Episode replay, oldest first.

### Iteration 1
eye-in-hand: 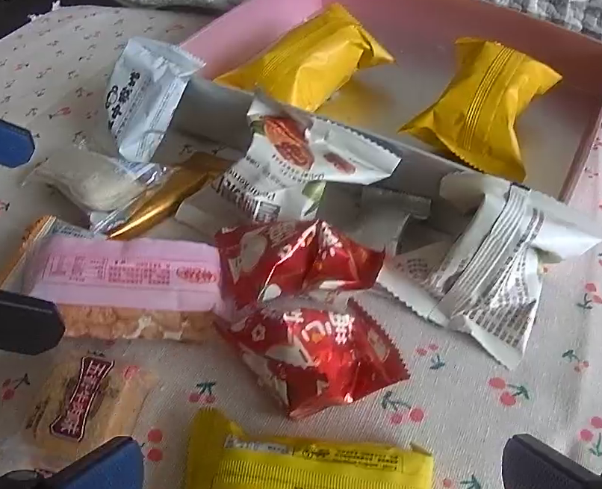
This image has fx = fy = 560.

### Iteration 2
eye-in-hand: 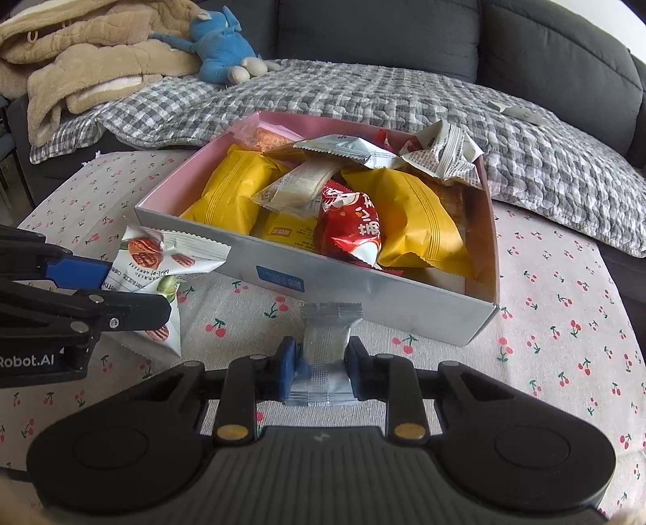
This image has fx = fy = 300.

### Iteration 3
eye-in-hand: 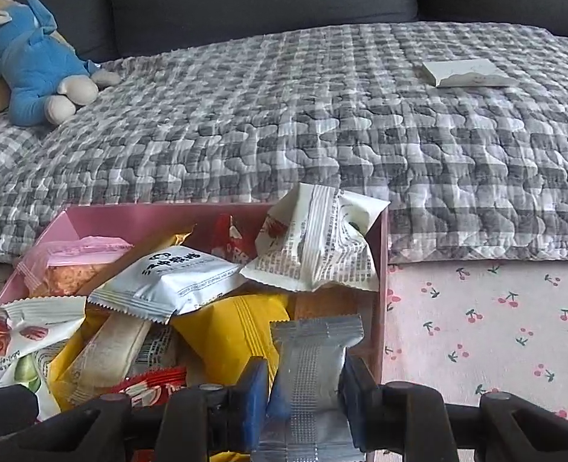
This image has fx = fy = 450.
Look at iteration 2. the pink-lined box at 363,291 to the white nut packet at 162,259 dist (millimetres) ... 112
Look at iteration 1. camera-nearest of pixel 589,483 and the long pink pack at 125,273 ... pixel 589,483
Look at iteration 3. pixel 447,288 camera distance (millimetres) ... 284
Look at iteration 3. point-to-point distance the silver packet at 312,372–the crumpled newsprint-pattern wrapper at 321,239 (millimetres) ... 116
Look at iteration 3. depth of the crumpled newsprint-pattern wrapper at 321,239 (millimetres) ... 236
